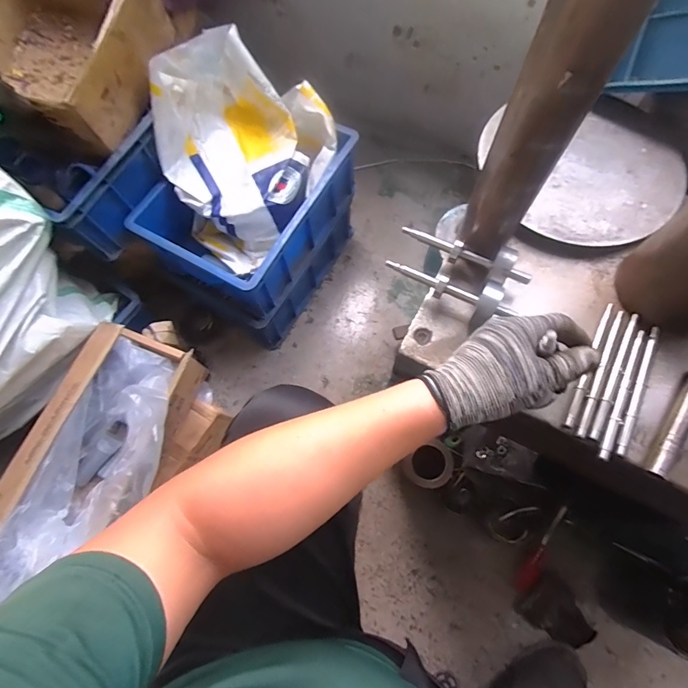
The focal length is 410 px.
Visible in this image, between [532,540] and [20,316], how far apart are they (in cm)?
97.0

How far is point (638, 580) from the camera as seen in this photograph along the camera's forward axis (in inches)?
29.08

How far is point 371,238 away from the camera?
1052mm

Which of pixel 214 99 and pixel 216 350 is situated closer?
pixel 214 99

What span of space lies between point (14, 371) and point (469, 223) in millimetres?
727

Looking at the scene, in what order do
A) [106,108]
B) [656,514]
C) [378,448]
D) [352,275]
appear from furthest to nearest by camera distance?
1. [352,275]
2. [656,514]
3. [106,108]
4. [378,448]

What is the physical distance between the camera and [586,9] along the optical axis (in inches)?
10.17

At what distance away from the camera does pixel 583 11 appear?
26.0 cm

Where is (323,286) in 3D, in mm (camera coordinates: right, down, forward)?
(-51, -143, 1012)

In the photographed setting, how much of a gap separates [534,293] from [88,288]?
89.2 cm

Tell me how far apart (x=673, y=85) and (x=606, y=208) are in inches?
6.92

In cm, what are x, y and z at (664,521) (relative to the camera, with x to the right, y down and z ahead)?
(58.4, 32.3, 74.1)

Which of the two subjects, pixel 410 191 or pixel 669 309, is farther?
pixel 410 191

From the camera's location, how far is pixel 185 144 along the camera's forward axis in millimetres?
767

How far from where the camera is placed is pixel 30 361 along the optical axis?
671 millimetres

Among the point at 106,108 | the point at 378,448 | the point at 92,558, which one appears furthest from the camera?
the point at 106,108

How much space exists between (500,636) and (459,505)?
0.774 ft

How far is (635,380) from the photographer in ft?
1.500

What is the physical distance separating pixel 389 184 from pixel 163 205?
58.7cm

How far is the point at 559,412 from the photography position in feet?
1.489

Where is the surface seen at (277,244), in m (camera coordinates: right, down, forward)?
(-0.118, -0.177, 0.721)

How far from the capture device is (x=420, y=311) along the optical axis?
0.507 metres
